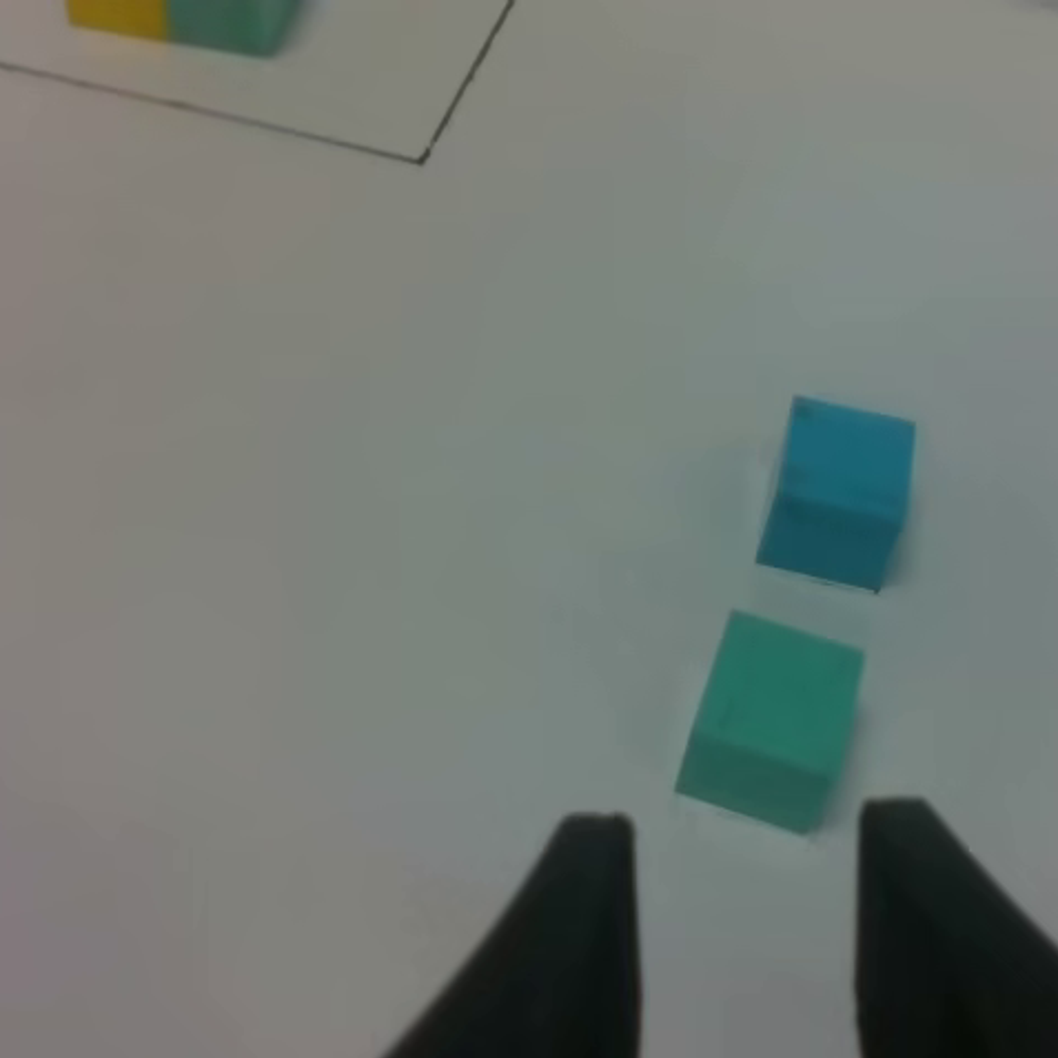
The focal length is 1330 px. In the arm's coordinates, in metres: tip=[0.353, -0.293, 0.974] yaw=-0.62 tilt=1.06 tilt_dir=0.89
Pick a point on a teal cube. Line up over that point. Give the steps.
Teal cube: pixel (775, 719)
Going straight down, the gripper lands: below the image
Error right in the image ≈ 0.040 m
Error up in the image ≈ 0.133 m
Image right, in the arm's axes = (cos(yaw), sin(yaw)) = (cos(-0.62), sin(-0.62)) = (0.814, -0.581)
Image up, in the arm's axes = (-sin(yaw), cos(yaw)) = (0.581, 0.814)
Move = error right * image right + error up * image up = 0.040 * (0.814, -0.581) + 0.133 * (0.581, 0.814) = (0.110, 0.085) m
New position = tip + move = (0.353, -0.293) + (0.110, 0.085) = (0.463, -0.208) m
Length of the move = sqrt(0.110^2 + 0.085^2) = 0.139 m
Lined up before the move (within 0.02 m)? 0.139 >= 0.02, so no
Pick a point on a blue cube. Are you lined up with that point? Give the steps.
Blue cube: pixel (843, 486)
Going straight down, the gripper lands: below the image
Error right in the image ≈ 0.065 m
Error up in the image ≈ 0.215 m
Image right, in the arm's axes = (cos(yaw), sin(yaw)) = (cos(-0.62), sin(-0.62)) = (0.814, -0.581)
Image up, in the arm's axes = (-sin(yaw), cos(yaw)) = (0.581, 0.814)
Move = error right * image right + error up * image up = 0.065 * (0.814, -0.581) + 0.215 * (0.581, 0.814) = (0.178, 0.137) m
New position = tip + move = (0.353, -0.293) + (0.178, 0.137) = (0.531, -0.156) m
Length of the move = sqrt(0.178^2 + 0.137^2) = 0.225 m
Lined up (within 0.02 m)? 0.225 >= 0.02, so no
